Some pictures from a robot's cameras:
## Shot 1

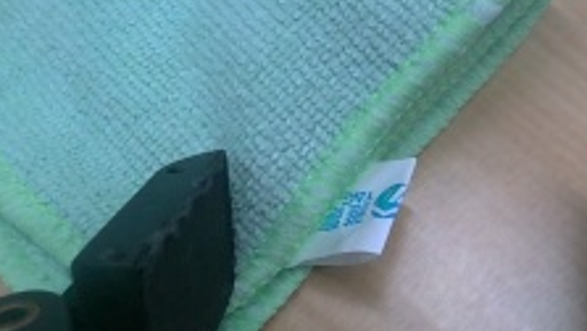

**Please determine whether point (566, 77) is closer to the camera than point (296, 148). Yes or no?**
No

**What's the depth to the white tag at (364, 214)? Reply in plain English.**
Around 10.7 cm.

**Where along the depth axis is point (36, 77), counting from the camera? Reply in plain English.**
That's 11.7 cm.

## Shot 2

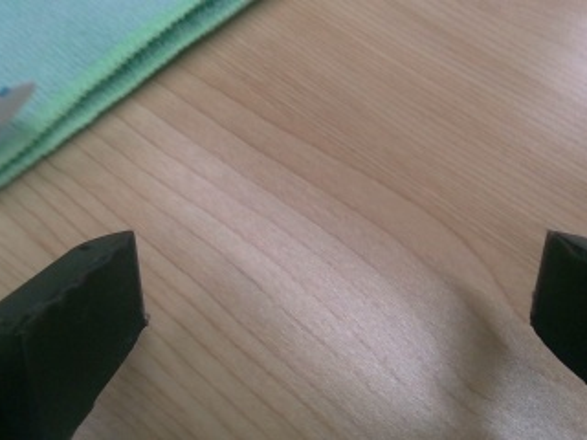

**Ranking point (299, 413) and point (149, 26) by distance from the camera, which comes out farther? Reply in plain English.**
Point (149, 26) is the more distant one.

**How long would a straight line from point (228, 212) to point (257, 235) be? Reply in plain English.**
About 1.2 cm.

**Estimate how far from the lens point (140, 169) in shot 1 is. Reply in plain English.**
It's about 10.3 cm away.

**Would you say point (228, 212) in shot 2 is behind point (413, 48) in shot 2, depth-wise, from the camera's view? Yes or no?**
No

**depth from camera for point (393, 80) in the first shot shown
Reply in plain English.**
Depth: 9.6 cm.

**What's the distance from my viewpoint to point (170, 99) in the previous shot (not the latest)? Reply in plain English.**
I'd say 10.6 cm.

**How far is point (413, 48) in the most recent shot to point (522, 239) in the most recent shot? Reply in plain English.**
The distance is about 8.4 cm.

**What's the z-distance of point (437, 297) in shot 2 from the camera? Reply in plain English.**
It's 11.2 cm away.

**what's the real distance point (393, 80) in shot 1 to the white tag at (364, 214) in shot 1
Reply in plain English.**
roughly 2.6 cm

